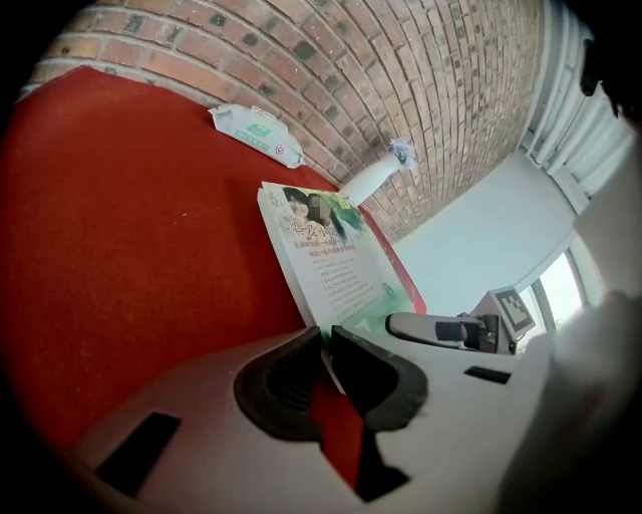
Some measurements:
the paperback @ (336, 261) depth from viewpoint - 0.145 m
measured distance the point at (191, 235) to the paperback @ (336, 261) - 0.125 m
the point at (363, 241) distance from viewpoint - 0.181 m
